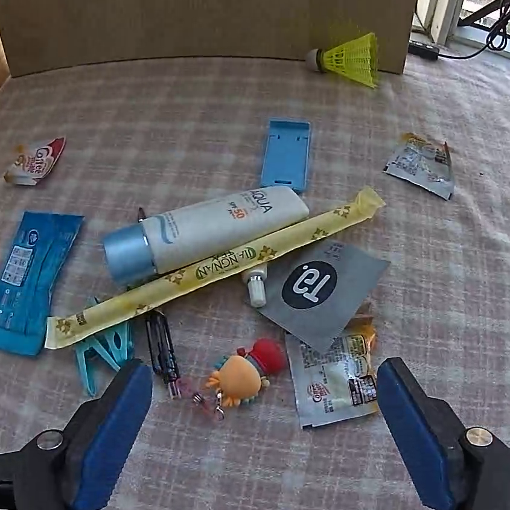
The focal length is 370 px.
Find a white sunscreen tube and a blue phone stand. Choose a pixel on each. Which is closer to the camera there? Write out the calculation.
White sunscreen tube: at (210, 232), depth: about 23.2 cm
Blue phone stand: at (285, 152), depth: about 30.0 cm
Comparison: 23.2 < 30.0
Closer: white sunscreen tube
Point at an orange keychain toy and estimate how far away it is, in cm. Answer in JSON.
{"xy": [244, 375], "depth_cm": 20.5}
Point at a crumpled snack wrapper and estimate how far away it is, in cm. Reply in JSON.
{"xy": [340, 378], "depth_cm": 21.1}
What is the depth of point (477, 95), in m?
0.354
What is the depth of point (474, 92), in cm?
35.6
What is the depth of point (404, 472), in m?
0.189
